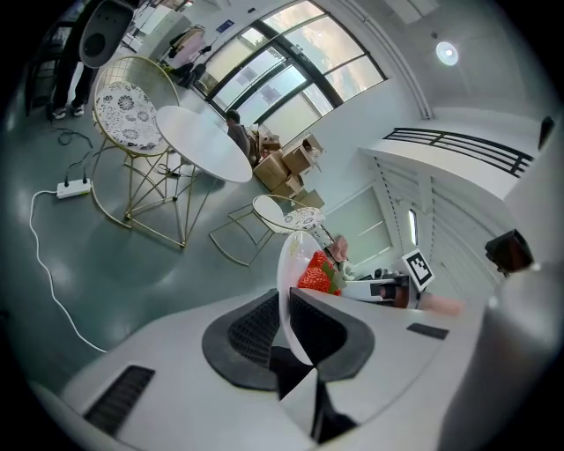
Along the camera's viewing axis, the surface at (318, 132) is 2.88m out.
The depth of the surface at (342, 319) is 0.06m.
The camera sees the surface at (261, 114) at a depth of 2.81m.
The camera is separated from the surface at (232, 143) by 0.67m.
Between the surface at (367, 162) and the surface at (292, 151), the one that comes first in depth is the surface at (292, 151).
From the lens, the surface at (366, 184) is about 3.57m away.
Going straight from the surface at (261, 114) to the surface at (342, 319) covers 4.03m.
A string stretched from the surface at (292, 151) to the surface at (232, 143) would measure 2.05m.
